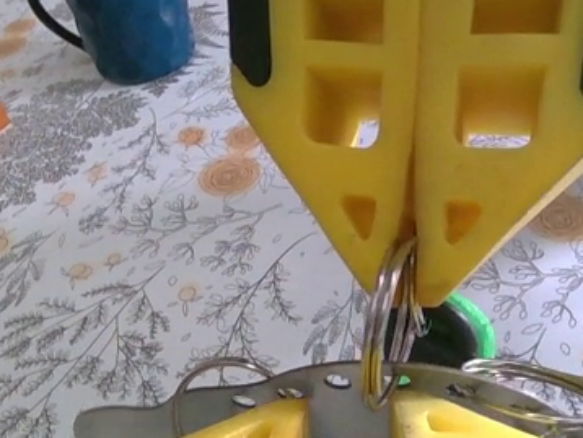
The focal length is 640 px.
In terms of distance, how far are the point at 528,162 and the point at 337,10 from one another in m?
0.032

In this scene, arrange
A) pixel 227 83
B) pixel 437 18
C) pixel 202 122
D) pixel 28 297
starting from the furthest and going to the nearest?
pixel 227 83 → pixel 202 122 → pixel 28 297 → pixel 437 18

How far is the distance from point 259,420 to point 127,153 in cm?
37.9

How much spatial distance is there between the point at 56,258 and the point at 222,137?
0.135 metres

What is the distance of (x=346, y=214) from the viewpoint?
86 millimetres

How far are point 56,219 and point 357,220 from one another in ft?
1.143

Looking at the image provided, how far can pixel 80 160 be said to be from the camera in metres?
0.442

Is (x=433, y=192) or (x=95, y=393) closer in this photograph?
(x=433, y=192)

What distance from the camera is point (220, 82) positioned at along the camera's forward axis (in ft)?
1.625

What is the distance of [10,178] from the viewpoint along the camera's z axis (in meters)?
0.436

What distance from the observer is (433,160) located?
3.14 inches

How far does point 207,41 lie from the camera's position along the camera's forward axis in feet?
1.790

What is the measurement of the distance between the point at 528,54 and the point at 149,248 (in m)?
0.319

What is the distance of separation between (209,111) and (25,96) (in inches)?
6.24

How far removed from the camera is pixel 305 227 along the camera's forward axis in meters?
0.368

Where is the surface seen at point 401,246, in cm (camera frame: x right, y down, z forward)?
(1.5, 0.4, 8.4)

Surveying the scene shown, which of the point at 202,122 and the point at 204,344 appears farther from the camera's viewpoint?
the point at 202,122

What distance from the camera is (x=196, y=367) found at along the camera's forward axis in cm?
30.2

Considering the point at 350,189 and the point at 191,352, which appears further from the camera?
the point at 191,352

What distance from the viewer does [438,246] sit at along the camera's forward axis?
8.3 cm

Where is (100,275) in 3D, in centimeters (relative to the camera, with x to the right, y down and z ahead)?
(-10.5, 3.1, 36.0)

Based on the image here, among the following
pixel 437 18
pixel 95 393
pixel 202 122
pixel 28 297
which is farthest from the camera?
pixel 202 122

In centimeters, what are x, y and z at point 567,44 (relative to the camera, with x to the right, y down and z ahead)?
(3.2, -2.0, 7.1)
